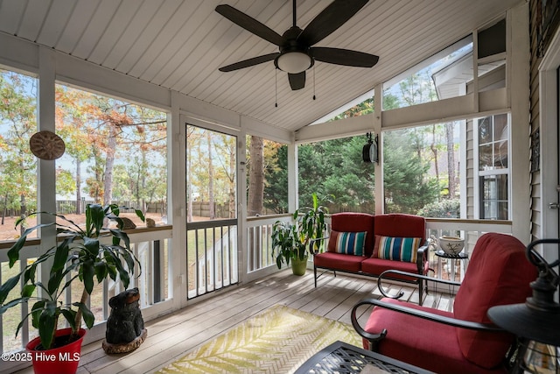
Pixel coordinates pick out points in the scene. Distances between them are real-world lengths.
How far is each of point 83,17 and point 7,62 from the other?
0.69 metres

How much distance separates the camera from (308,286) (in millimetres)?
3887

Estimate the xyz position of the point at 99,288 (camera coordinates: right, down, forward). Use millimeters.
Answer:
(-2377, 1335, 3500)

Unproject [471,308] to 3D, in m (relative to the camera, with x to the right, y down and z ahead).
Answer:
(1.04, 0.66, 1.44)

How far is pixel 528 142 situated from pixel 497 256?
7.80 feet

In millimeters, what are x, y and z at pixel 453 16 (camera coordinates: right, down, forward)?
(1981, -1946, 3035)

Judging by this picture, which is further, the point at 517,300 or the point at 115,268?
the point at 115,268

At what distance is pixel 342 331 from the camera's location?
2602mm

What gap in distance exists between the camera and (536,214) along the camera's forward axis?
2.66 meters

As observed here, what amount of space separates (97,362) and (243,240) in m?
2.18

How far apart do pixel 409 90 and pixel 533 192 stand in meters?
4.46

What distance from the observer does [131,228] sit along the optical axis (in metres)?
2.80

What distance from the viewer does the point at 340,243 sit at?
3.93 meters

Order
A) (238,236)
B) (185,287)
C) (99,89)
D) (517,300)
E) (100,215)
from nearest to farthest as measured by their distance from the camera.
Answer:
(517,300) → (100,215) → (99,89) → (185,287) → (238,236)

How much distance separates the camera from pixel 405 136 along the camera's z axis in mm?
7387

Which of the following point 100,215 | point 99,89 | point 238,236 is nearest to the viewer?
point 100,215

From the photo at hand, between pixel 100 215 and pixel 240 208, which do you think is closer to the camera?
pixel 100 215

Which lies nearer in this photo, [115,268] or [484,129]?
[115,268]

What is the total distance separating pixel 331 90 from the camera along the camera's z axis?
155 inches

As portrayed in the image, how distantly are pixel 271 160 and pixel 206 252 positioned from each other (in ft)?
12.2

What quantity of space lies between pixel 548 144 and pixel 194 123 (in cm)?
356

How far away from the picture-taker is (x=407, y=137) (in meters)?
7.37

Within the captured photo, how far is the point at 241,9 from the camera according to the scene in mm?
2389
